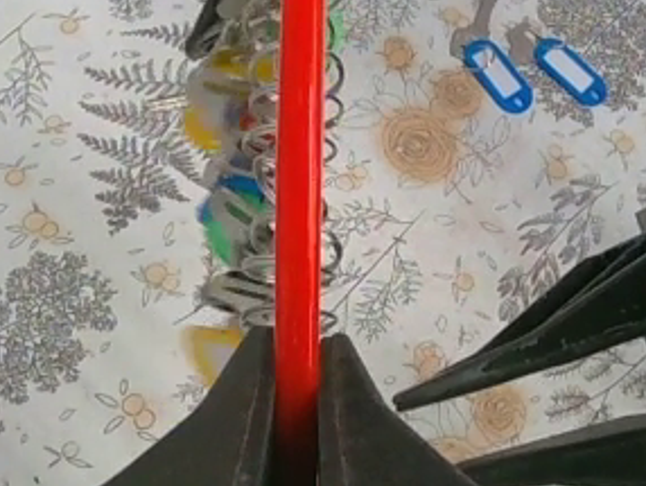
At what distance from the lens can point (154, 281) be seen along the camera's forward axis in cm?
39.9

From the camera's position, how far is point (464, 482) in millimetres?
85

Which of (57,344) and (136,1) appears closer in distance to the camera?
(57,344)

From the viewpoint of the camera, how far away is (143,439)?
0.371 m

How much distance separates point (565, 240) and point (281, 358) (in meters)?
0.363

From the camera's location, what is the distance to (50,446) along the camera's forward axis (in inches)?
14.28

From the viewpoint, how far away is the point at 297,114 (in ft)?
0.381

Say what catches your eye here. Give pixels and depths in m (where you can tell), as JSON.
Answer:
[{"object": "blue key", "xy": [495, 77], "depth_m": 0.481}, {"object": "keyring", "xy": [229, 96]}]

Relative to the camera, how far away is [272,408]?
0.358ft

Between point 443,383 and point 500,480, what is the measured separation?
0.087 ft

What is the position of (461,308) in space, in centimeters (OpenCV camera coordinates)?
(6.7, 3.2, 42.7)

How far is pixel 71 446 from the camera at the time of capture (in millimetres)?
364

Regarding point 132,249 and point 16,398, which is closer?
point 16,398

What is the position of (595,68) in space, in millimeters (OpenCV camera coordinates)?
(156, -100, 504)

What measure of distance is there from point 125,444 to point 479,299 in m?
0.181

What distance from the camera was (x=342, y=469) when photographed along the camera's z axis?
0.087 m

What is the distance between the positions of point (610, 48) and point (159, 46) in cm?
26.0

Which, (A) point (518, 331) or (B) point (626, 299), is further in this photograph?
(A) point (518, 331)
